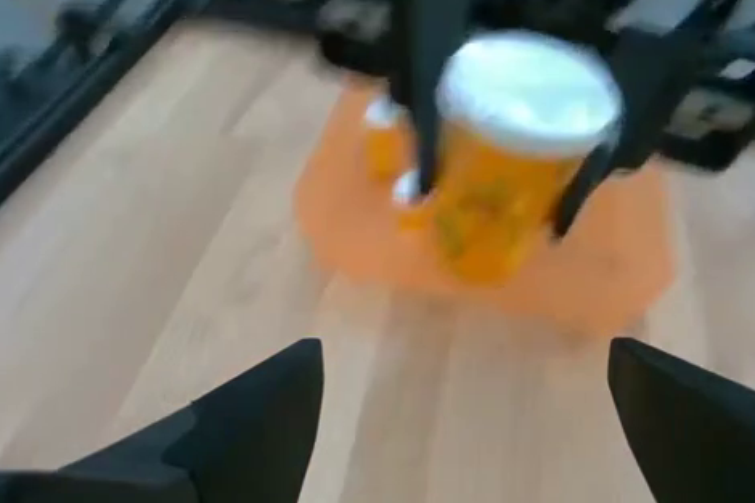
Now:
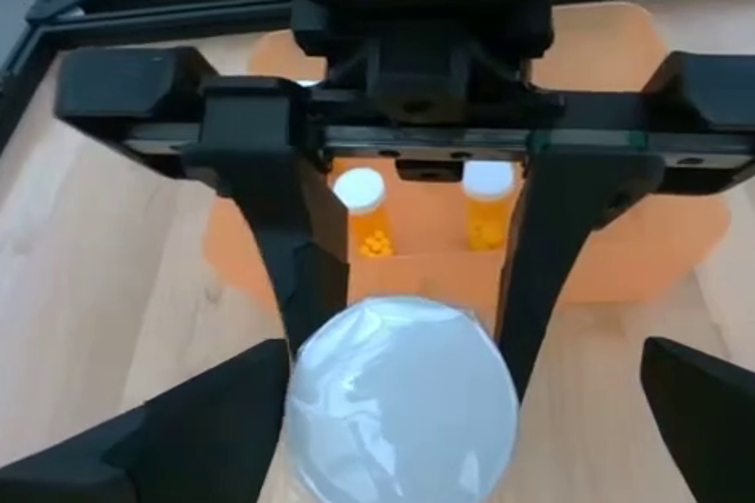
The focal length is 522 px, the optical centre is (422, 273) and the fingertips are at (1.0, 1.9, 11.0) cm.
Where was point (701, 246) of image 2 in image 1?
[654, 288]
